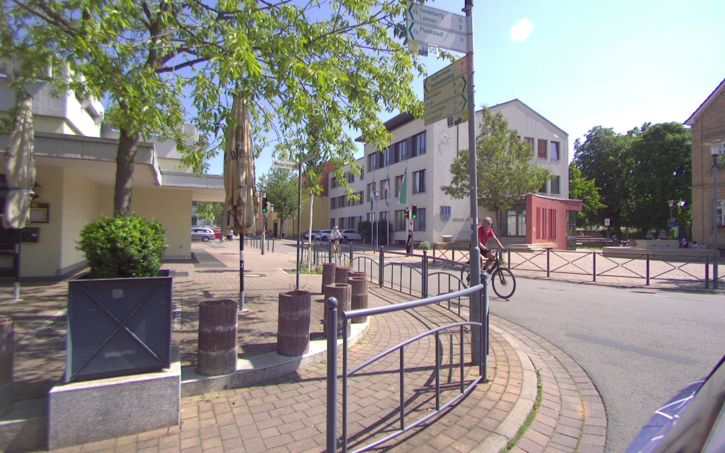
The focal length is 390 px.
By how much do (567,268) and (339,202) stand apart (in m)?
45.2

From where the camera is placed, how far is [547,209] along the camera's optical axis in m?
33.0

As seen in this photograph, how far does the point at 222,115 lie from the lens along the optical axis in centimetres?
363

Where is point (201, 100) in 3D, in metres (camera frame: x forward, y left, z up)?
(2.96, 1.25, 0.94)

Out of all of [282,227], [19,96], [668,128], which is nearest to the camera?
[19,96]

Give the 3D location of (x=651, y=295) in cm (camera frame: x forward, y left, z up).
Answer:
(1009, -748, -171)

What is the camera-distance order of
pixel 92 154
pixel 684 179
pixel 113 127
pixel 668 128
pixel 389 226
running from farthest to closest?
pixel 668 128, pixel 684 179, pixel 389 226, pixel 113 127, pixel 92 154

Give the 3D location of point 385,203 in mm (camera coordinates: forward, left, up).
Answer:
(34268, -2025, 1926)

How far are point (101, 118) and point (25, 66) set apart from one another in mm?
12435

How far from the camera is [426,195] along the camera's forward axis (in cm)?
3294

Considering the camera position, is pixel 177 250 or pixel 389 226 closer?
pixel 177 250

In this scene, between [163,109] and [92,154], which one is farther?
[92,154]

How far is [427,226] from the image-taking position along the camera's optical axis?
3267 cm

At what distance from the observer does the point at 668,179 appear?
4212 cm

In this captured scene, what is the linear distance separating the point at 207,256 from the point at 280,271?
745 centimetres

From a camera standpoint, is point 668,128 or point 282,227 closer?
point 668,128

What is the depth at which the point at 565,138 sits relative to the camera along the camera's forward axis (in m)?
38.2

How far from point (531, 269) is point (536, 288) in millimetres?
6317

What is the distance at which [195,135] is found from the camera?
28.4ft

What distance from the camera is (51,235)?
956 centimetres

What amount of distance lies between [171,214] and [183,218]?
0.45 m

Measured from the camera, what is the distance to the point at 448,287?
10.2m

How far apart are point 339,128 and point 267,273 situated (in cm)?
719
